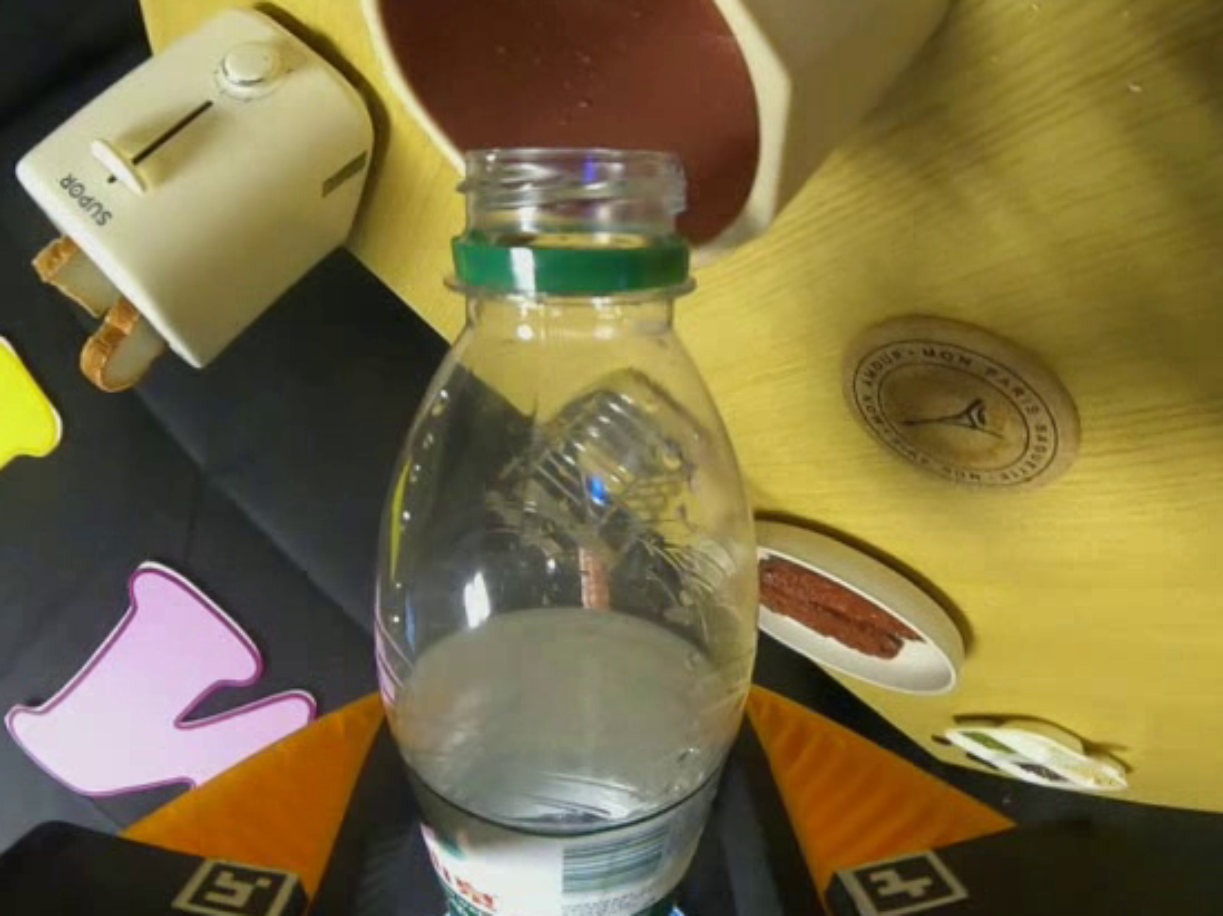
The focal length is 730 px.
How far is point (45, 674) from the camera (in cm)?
50.1
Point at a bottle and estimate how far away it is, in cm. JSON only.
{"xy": [571, 522], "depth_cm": 8.7}
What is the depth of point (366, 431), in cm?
59.2
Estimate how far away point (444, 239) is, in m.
0.420
